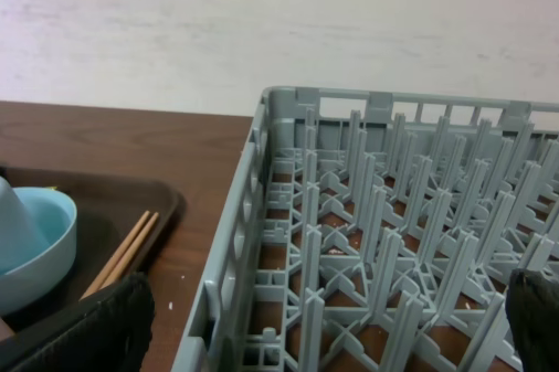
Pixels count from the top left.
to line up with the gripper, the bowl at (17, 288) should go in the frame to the right.
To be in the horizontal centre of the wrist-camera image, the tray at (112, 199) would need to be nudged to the right.
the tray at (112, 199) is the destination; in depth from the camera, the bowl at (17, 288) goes farther
